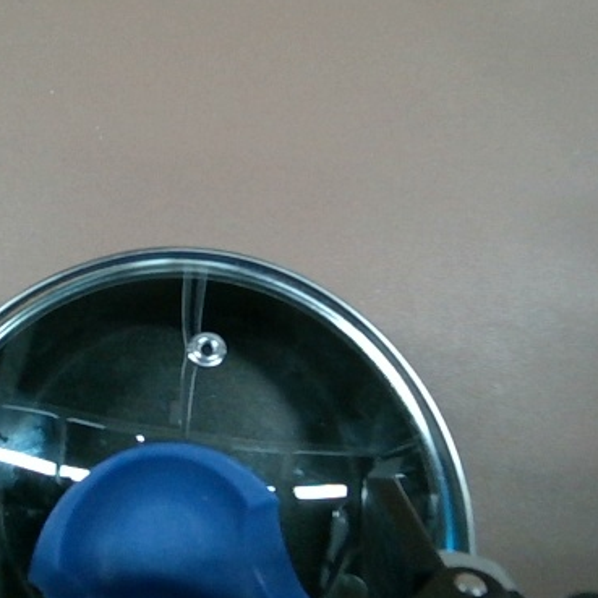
- How far are the gripper fingertips from the blue knob @ [161, 561], in cm?
= 3.0
